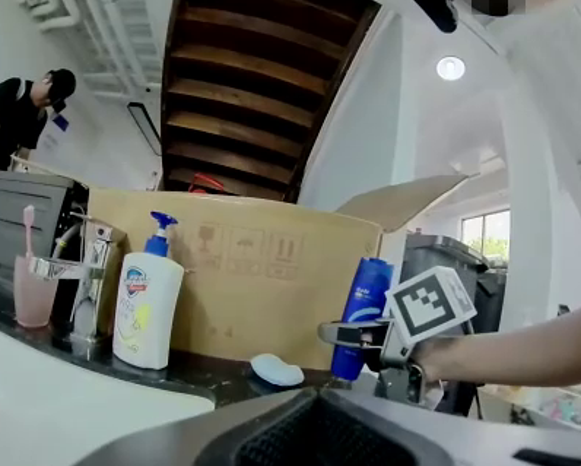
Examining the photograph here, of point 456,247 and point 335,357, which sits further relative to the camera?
point 456,247

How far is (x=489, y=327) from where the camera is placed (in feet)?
2.919

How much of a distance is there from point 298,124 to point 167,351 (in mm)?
1883

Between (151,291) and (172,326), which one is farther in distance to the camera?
(172,326)

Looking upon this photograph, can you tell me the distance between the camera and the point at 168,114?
1.824 meters

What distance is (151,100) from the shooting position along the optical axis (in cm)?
250.3

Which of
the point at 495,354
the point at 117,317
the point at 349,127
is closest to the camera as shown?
the point at 495,354

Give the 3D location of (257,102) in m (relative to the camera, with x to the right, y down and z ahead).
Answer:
(-0.277, -1.062, 1.744)

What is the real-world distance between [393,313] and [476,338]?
101 mm

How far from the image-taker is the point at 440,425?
44 mm

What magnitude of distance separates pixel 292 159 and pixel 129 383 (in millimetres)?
2088

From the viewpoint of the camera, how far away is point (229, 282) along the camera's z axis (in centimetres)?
33.6

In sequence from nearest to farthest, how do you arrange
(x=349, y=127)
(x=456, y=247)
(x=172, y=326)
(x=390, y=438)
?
(x=390, y=438), (x=172, y=326), (x=456, y=247), (x=349, y=127)

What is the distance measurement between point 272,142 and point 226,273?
1864mm

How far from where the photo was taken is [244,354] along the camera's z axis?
0.335 m

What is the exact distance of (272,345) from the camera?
13.39 inches

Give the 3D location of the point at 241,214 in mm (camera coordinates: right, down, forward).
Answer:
(-75, -30, 342)

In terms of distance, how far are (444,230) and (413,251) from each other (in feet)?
10.762

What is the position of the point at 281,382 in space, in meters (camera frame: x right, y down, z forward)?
(-0.017, 0.202, 0.258)

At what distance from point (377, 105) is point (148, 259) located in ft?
3.955

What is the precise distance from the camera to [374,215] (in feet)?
1.774

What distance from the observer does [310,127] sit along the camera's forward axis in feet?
5.933

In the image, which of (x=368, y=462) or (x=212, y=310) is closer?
(x=368, y=462)
